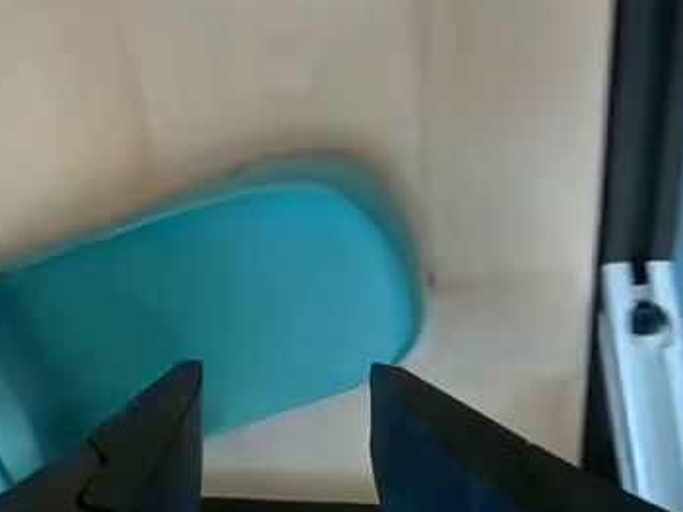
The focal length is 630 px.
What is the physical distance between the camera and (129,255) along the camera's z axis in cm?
20.0

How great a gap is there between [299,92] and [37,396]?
143 millimetres

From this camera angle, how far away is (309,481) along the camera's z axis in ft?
0.888

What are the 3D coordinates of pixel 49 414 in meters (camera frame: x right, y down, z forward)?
(-0.109, 0.059, 0.218)

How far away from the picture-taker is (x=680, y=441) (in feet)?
0.687

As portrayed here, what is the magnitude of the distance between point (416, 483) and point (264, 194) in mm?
118

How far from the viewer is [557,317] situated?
230mm

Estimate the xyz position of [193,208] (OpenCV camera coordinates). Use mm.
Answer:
(-46, -15, 189)

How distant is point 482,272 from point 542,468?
15.5cm

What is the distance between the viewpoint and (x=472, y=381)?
24.3 centimetres

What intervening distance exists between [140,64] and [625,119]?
0.481 feet

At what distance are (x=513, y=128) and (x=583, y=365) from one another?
91mm

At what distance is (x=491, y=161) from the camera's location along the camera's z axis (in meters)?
0.207

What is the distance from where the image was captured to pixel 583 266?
221 millimetres

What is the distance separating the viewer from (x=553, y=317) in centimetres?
23.0

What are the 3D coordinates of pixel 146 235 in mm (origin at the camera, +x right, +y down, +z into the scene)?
(-63, -7, 197)

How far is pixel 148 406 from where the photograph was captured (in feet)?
0.268

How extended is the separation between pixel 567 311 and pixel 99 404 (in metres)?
0.171
